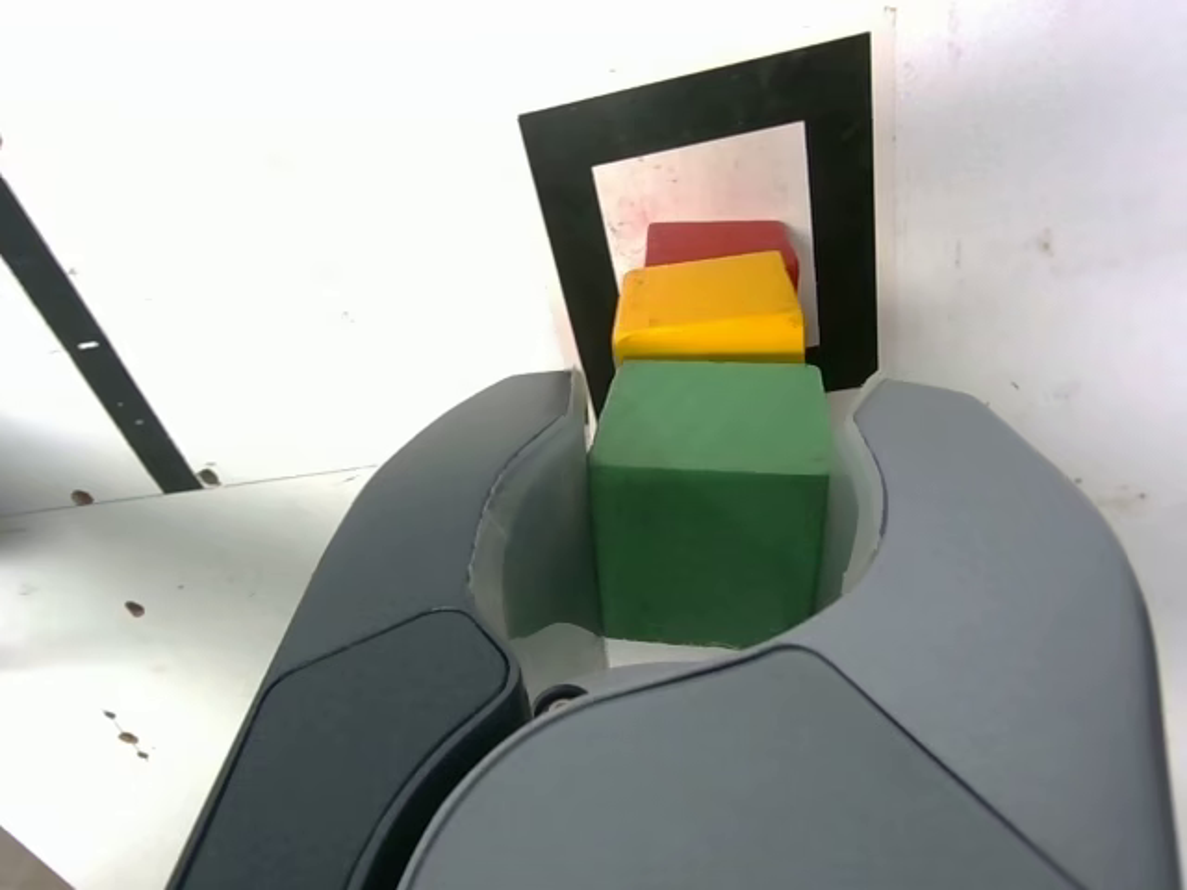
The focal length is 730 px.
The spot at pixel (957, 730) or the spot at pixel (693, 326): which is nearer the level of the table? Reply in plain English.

The spot at pixel (693, 326) is lower.

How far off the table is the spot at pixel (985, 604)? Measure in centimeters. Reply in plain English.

It's 17.4 centimetres up.

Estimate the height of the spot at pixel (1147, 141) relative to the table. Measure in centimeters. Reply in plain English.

It's 0.0 centimetres up.

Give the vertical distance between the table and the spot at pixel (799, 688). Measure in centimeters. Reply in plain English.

Its height is 18.3 centimetres.

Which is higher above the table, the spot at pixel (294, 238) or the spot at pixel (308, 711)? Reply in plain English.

The spot at pixel (308, 711) is higher.

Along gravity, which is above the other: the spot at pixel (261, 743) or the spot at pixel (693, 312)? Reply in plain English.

It's the spot at pixel (261, 743).

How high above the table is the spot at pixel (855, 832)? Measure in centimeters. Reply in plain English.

It's 19.5 centimetres up.

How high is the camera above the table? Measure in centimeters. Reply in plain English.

The camera is at 22.3 centimetres.

